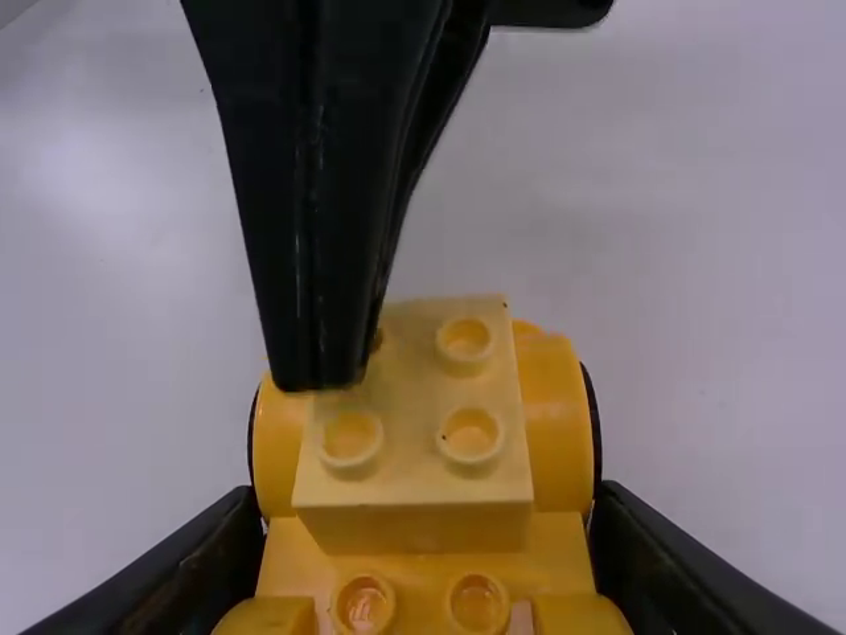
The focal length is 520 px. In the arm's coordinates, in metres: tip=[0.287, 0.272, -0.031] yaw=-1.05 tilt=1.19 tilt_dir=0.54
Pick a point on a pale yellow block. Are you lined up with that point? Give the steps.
Pale yellow block: at (415, 463)
Going straight down, the gripper lands at: (428, 513)
Offset right in the image ≈ 0.000 m
Offset up in the image ≈ -0.002 m
Image right, in the arm's axes = (cos(yaw), sin(yaw)) = (cos(-1.05), sin(-1.05)) = (0.498, -0.867)
Image up, in the arm's axes = (-sin(yaw), cos(yaw)) = (0.867, 0.498)
Move = offset right × image right + offset up × image up = 0.000 × (0.498, -0.867) + (-0.002) × (0.867, 0.498) = (-0.002, -0.001) m
Target = tip + move = (0.287, 0.272) + (-0.002, -0.001) = (0.285, 0.271) m
Length of the move = √((-0.002)² + (-0.001)²) = 0.002 m
Lined up (within 0.02 m)? 0.002 < 0.02, so yes
